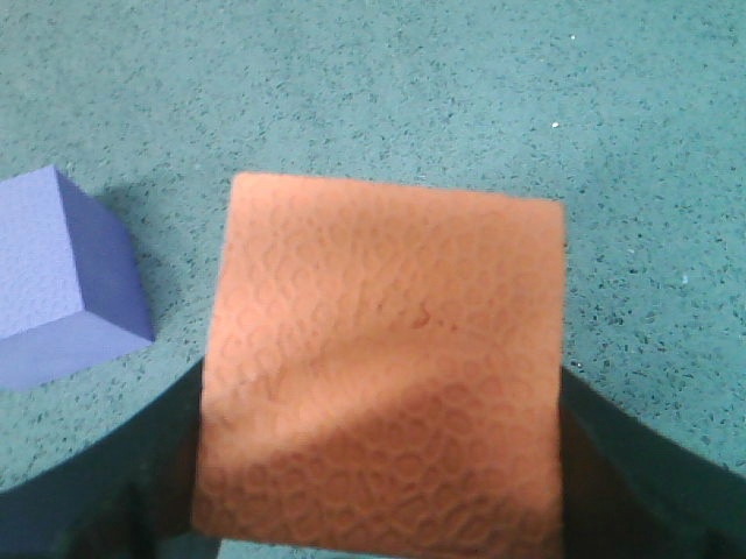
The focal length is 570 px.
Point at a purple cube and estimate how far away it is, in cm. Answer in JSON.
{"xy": [74, 309], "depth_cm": 19.4}
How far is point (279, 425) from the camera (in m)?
0.09
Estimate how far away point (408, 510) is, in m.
0.09
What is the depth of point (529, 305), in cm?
9.5
